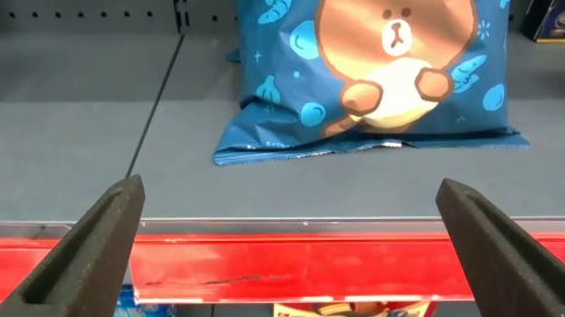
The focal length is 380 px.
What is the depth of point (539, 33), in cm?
39.8
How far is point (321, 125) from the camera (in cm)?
23.7
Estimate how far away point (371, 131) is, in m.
0.25
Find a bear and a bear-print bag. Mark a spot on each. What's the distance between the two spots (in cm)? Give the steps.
Bear: at (397, 35), depth ≈ 21.3 cm
Bear-print bag: at (373, 64), depth ≈ 22.0 cm
Offset across the image ≈ 1.8 cm
Depth offset = 22.0 - 21.3 = 0.7 cm
Straight-line distance = sqrt(offset across the image^2 + depth offset^2) = sqrt(1.8^2 + 0.7^2) = 1.9 cm
